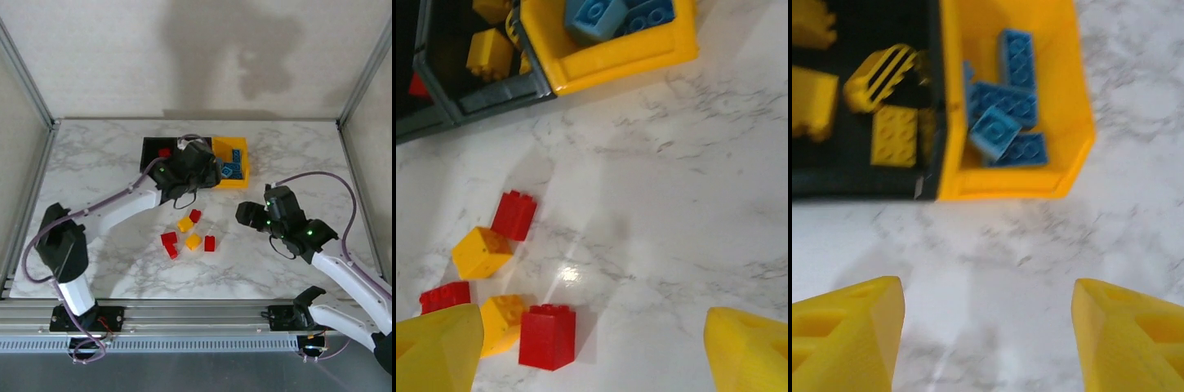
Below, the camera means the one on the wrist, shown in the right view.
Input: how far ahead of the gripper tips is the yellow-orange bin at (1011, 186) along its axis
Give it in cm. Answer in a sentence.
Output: The forward distance from the fingertips along the gripper's pointing direction to the yellow-orange bin at (1011, 186) is 17.0cm.
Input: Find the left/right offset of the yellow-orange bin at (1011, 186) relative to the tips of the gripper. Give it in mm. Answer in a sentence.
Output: The lateral shift required before the jaws line up with the yellow-orange bin at (1011, 186) is 18mm right.
